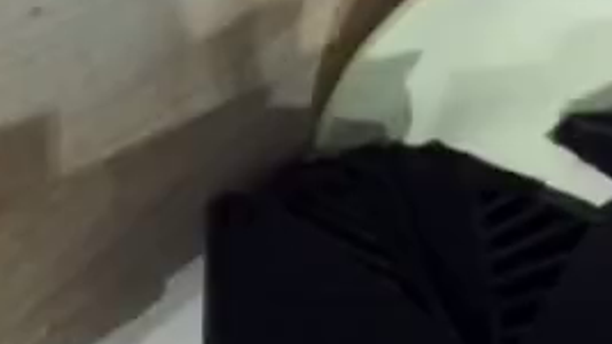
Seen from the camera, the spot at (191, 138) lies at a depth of 6.2 inches.
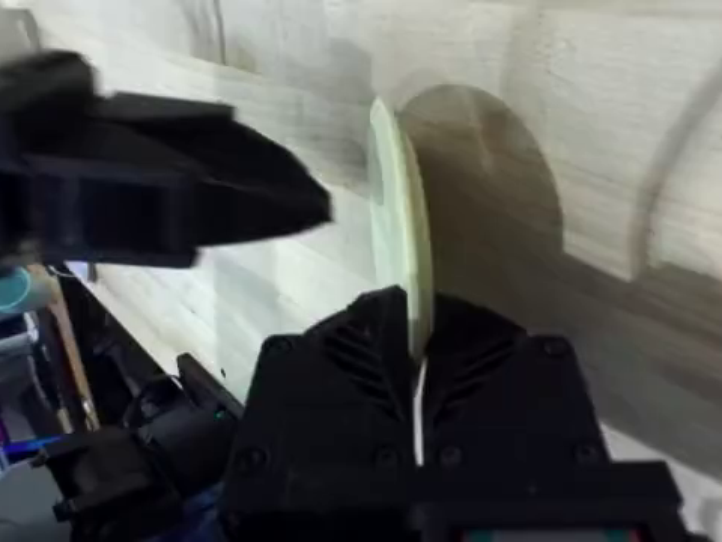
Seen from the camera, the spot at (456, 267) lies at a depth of 9.3 inches.
